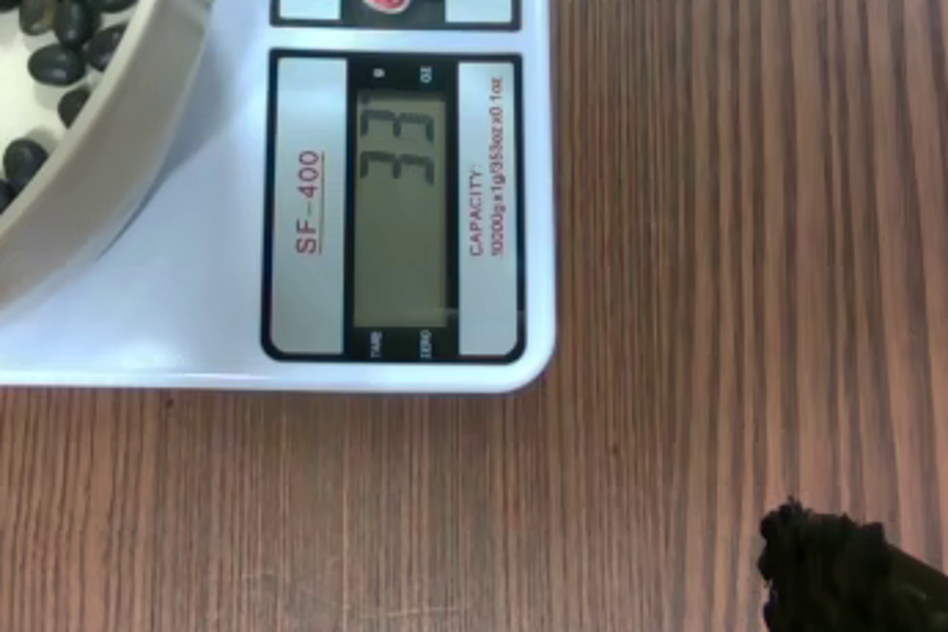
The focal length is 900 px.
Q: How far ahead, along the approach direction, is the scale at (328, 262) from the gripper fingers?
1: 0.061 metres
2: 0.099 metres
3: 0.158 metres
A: 2: 0.099 metres
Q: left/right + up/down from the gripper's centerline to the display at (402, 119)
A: 0.006 metres to the right; 0.009 metres up.
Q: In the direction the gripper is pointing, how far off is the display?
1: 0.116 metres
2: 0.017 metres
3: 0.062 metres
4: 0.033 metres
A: 1: 0.116 metres
